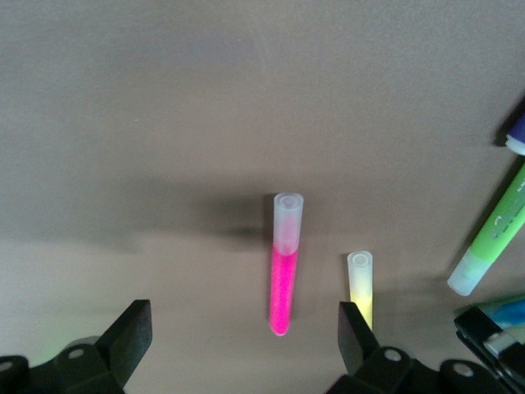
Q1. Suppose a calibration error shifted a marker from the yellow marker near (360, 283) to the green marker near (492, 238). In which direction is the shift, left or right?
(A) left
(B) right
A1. B

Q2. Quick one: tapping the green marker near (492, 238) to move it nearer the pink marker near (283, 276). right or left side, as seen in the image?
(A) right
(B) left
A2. A

